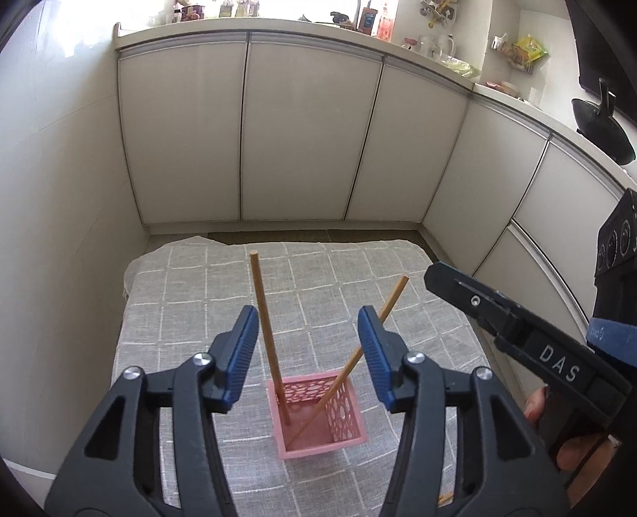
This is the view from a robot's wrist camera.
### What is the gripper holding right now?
The gripper is open and does not appear to be holding anything.

### The spot at (316,253) farther than the spot at (251,282) by, in mm? Return JSON.
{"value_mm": 61}

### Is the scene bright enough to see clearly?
Yes, the scene is well lit, with a bright glare on the wall at the upper left.

### The spot at (478,146): how much farther than the near-upright chopstick near (266,318), in mm? Return JSON.
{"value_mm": 510}

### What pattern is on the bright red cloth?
The cloth is grey, with a checked pattern.

### I'd like the distance from the camera to the grey checked cloth near (179,286). [mm] Return JSON.
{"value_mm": 354}

### Need to know how much deeper the spot at (309,151) is than the spot at (456,422). [mm] Return JSON.
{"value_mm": 483}

